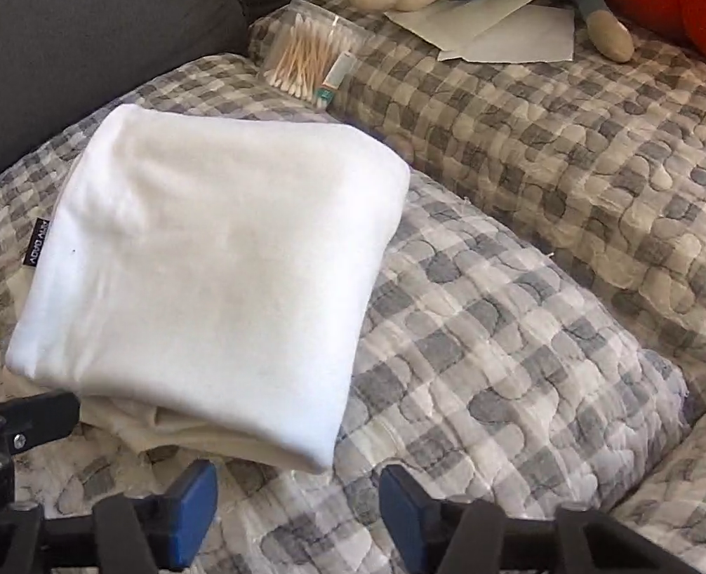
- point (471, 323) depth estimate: 234 mm
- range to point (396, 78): 398 mm
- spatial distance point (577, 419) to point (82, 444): 229 mm
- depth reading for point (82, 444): 215 mm
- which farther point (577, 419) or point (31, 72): point (31, 72)
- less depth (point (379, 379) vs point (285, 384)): point (285, 384)
